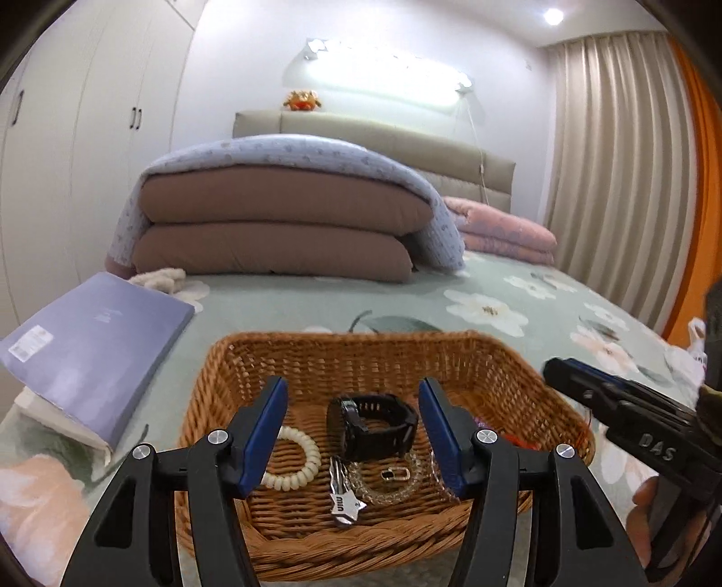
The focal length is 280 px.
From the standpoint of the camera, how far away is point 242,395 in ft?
0.695

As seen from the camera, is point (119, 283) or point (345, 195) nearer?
point (119, 283)

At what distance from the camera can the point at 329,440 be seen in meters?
0.187

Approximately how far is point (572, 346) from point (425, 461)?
44.8 cm

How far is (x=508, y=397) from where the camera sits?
237 millimetres

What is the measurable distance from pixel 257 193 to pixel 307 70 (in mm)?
1564

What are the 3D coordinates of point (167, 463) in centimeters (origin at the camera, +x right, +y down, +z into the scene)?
(-5.8, 4.7, 6.1)

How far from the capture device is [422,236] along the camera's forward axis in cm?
64.7

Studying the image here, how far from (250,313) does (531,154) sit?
2410 mm

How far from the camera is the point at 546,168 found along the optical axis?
1.744 meters

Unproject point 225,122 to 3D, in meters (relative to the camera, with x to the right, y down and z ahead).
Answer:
(-0.838, -1.197, 1.354)

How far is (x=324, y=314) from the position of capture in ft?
1.394

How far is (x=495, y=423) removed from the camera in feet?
0.755

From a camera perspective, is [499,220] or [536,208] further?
[536,208]

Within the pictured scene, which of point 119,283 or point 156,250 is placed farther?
point 156,250

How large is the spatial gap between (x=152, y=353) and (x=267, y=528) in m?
0.226

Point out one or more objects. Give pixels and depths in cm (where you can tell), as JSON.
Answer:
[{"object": "cream spiral hair tie", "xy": [297, 465]}, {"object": "flat lavender box", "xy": [94, 348]}, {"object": "star tag", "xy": [345, 501], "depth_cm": 14.2}, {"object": "clear bead bracelet", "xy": [388, 497]}, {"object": "pink quilt", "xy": [505, 231], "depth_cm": 114.0}, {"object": "black watch", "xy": [374, 424]}]

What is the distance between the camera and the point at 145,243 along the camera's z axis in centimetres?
44.8
